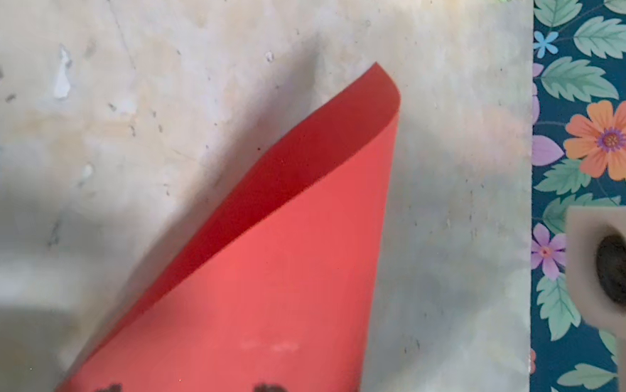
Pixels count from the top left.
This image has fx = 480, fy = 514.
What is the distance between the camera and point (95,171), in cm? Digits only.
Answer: 10.0
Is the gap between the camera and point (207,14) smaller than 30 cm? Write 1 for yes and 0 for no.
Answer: 1
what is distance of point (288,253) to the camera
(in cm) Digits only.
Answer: 13.4
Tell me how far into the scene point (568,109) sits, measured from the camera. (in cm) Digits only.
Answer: 66.9
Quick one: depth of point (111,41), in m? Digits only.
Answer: 0.101
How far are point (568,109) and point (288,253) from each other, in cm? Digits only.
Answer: 63.0
